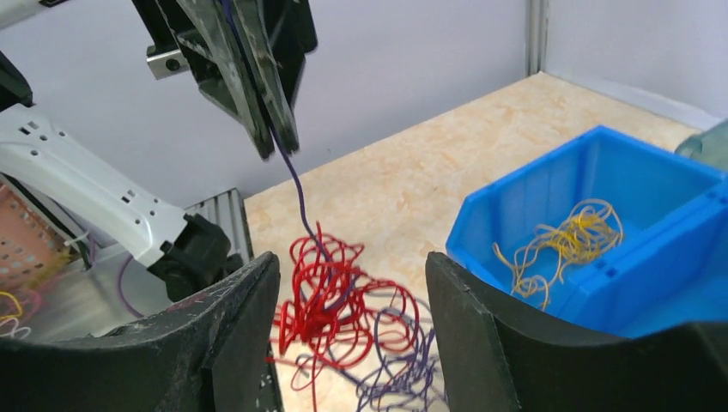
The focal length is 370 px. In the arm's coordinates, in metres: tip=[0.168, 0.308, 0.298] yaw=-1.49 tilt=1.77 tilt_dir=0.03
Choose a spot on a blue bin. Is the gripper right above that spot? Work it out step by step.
Blue bin: at (656, 184)
Where the gripper would land: below the image
Gap right in the image: about 0.295 m
Gap up in the image: about 0.230 m
Image right, in the arm's axes = (cos(yaw), sin(yaw)) = (cos(-1.49), sin(-1.49)) = (0.081, -0.997)
Image up, in the arm's axes = (-sin(yaw), cos(yaw)) = (0.997, 0.081)
Move = gap right * image right + gap up * image up = 0.295 * (0.081, -0.997) + 0.230 * (0.997, 0.081) = (0.253, -0.275) m
Target = tip + move = (0.168, 0.308) + (0.253, -0.275) = (0.421, 0.033) m
Length of the move = sqrt(0.253^2 + (-0.275)^2) = 0.374 m
Lined up (within 0.02 m)? 0.374 >= 0.02, so no
